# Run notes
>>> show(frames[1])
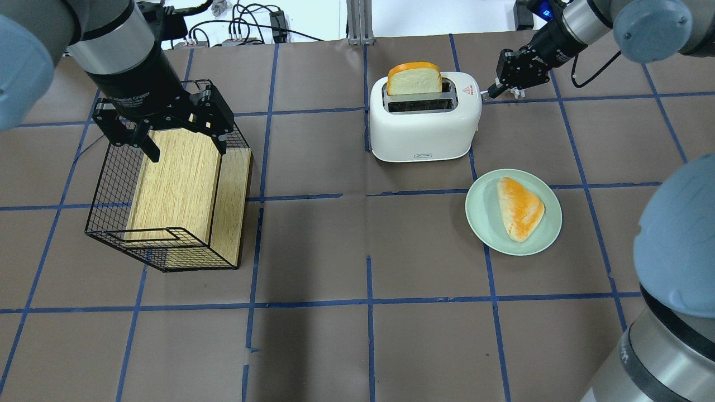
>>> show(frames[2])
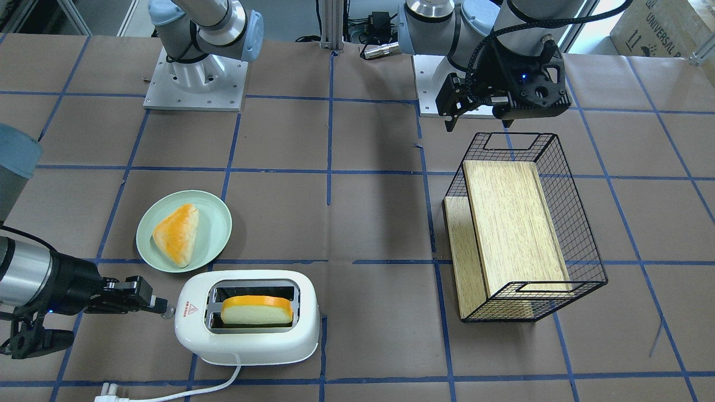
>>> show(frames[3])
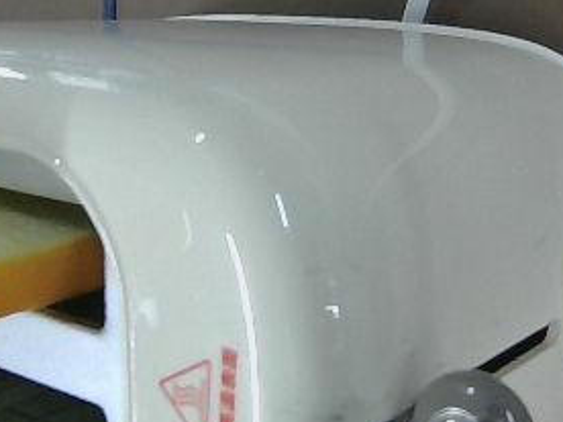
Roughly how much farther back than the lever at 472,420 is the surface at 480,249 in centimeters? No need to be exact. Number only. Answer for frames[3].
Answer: 4
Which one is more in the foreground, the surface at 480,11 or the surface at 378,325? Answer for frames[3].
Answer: surface at 378,325
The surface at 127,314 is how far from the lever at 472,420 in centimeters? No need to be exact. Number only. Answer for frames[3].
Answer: 7
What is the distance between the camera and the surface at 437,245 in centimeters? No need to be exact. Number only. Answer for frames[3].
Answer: 18
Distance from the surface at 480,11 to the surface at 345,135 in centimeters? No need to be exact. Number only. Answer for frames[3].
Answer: 14
